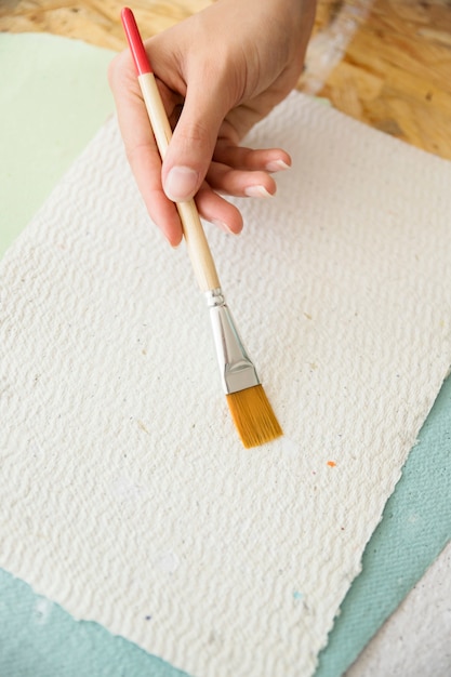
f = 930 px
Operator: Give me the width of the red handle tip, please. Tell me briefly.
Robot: Something like 0.2 in.
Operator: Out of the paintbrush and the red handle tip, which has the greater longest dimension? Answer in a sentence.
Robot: The paintbrush wins.
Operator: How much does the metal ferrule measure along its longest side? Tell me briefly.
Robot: Looks like 1.6 in.
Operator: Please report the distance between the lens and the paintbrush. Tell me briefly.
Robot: About 14.3 in.
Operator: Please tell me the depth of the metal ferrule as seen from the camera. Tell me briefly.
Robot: Depth: 14.5 in.
